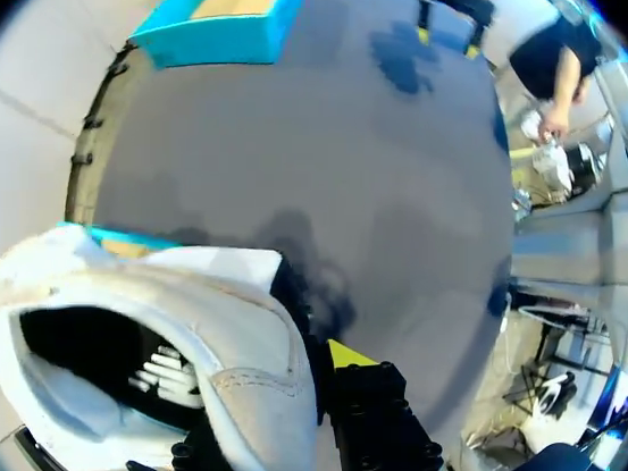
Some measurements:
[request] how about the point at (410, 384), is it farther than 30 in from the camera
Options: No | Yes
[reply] No
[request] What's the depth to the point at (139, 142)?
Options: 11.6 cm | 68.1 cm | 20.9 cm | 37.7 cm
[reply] 37.7 cm
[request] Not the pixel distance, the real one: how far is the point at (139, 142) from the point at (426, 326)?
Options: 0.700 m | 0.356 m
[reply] 0.700 m
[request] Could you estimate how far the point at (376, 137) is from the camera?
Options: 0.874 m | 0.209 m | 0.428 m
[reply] 0.428 m
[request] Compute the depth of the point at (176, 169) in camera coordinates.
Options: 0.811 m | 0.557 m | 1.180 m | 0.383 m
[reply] 0.383 m
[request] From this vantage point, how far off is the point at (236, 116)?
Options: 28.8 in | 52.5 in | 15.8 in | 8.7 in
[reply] 15.8 in
